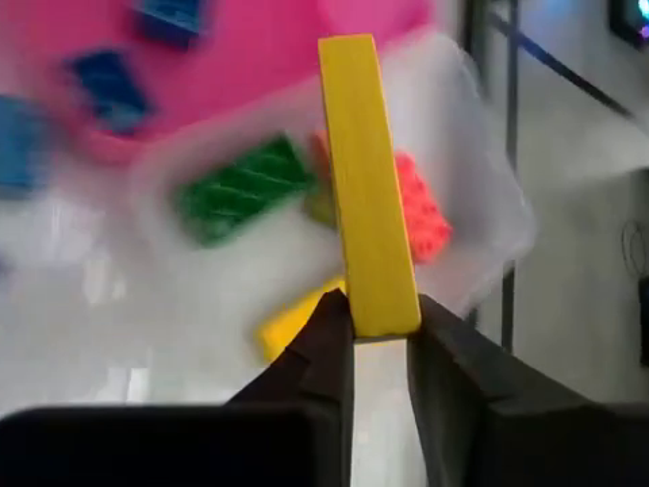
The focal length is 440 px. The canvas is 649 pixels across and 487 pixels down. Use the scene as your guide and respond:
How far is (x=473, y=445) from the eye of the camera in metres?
0.062

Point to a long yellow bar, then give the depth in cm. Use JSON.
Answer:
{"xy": [367, 176], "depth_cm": 9.5}

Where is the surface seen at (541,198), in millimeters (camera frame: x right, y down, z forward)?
(966, -201, 1938)

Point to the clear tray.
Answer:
(490, 203)

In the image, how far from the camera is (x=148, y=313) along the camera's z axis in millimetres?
204

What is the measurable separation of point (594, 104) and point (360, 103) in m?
2.696

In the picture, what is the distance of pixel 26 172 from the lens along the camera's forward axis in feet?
0.512

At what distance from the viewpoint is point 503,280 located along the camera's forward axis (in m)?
1.745

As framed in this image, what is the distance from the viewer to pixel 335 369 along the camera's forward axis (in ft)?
0.222

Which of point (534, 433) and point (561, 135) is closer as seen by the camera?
point (534, 433)

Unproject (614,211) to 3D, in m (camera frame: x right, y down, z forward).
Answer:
(1.540, -0.168, 2.300)

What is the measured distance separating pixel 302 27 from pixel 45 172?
0.540 feet

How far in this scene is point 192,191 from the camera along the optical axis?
196 mm

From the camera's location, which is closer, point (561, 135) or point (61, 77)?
point (61, 77)

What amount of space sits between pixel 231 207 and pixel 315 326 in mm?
130

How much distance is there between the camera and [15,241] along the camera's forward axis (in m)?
0.179

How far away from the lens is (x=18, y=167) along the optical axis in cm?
15.5

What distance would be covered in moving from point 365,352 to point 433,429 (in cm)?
19.0

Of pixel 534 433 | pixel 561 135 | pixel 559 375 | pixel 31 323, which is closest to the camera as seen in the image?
pixel 534 433
